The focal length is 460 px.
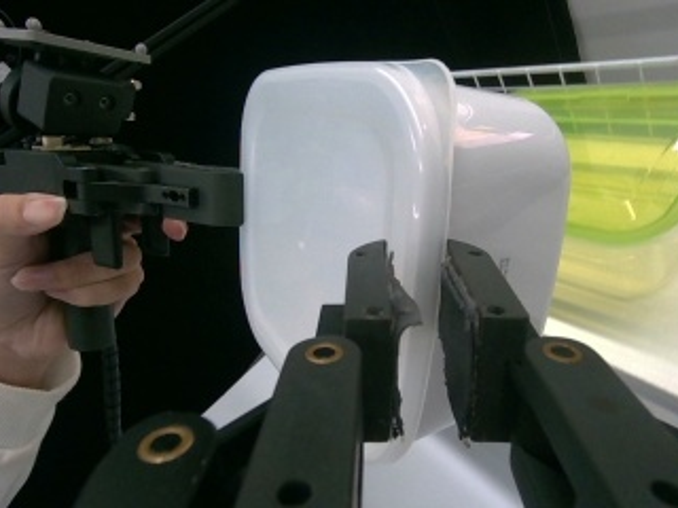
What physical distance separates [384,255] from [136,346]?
1254 millimetres

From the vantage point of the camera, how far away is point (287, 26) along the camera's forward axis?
3.785 feet

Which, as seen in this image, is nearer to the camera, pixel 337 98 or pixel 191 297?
pixel 337 98

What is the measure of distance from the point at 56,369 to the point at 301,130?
0.220 m

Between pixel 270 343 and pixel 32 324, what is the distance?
149mm

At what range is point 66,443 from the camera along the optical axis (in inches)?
50.13

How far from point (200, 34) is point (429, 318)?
113.6 centimetres

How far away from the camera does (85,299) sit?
9.74 inches

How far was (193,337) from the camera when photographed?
50.70 inches

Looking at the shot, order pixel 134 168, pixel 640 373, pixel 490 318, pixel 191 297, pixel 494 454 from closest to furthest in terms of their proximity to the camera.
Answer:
pixel 490 318, pixel 640 373, pixel 134 168, pixel 494 454, pixel 191 297

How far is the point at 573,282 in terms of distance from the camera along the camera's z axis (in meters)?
0.221

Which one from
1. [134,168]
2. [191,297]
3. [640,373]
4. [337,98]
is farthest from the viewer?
[191,297]

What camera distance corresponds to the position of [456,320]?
0.280 ft

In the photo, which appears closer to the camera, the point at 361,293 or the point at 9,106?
the point at 361,293

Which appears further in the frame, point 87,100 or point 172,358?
point 172,358

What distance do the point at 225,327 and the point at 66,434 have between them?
48.6cm

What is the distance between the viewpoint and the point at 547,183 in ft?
0.508

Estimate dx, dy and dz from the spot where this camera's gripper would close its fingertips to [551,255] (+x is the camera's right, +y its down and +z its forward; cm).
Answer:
(5.9, -0.6, 5.0)

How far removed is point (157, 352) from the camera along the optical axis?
1249mm

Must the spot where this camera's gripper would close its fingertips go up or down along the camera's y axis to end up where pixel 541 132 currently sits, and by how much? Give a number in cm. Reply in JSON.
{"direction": "up", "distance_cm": 5.0}

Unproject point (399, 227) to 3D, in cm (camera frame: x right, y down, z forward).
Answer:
(1.4, -0.6, 10.7)

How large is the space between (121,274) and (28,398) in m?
0.099

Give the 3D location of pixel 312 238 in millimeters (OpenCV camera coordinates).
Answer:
(-9, -6, 171)

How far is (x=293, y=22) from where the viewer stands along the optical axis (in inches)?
45.57

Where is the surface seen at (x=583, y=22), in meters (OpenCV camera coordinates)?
(0.839, -0.796, 1.504)

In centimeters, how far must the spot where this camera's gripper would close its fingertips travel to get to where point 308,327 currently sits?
7.8

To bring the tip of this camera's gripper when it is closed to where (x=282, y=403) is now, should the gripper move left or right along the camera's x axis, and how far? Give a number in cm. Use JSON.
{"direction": "left", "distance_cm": 2.5}
